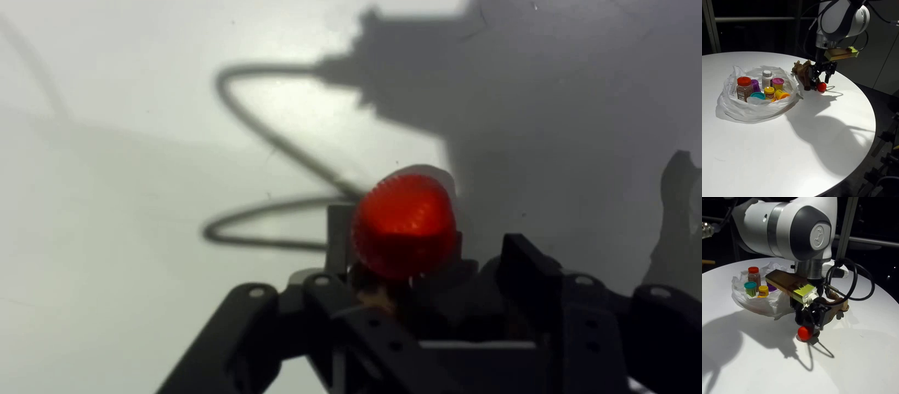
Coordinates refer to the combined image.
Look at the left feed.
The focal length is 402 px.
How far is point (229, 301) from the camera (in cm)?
11.0
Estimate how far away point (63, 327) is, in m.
0.234
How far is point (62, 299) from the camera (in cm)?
22.8
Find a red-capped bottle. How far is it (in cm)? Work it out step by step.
Pixel: (406, 226)
Edge pixels: (392, 177), (413, 276)
Span in pixels = √((413 − 392)² + (276 − 177)²) = 101 px
Physical span ≈ 4.3 cm
Depth = focal length × physical span ÷ span in pixels = 402 × 4.3 ÷ 101 = 17.1 cm
